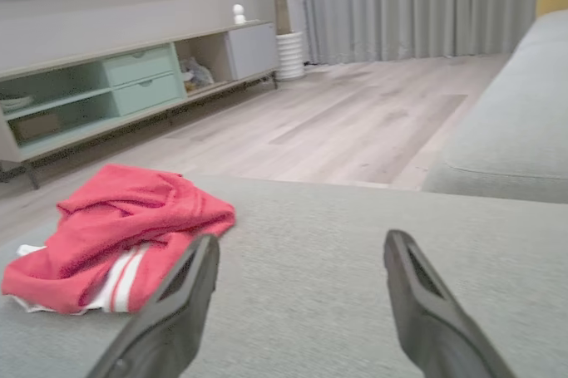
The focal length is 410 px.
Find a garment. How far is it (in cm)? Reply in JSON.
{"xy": [138, 213], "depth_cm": 38.3}
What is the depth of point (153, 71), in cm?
223.4
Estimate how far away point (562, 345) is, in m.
0.22
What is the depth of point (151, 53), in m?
2.20
